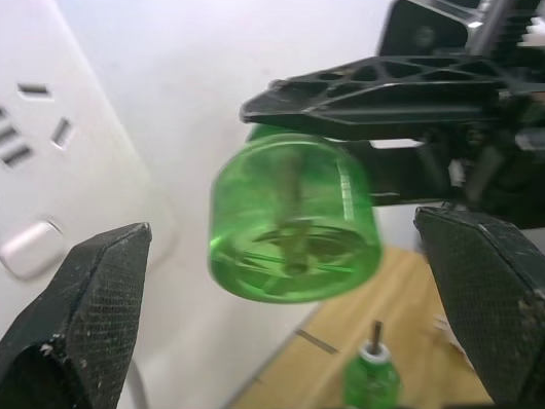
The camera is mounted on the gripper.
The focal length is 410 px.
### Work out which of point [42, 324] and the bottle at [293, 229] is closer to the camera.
point [42, 324]

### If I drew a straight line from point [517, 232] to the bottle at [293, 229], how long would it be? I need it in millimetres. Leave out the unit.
52

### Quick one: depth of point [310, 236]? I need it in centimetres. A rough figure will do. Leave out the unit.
11

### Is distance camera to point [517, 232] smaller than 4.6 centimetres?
No.

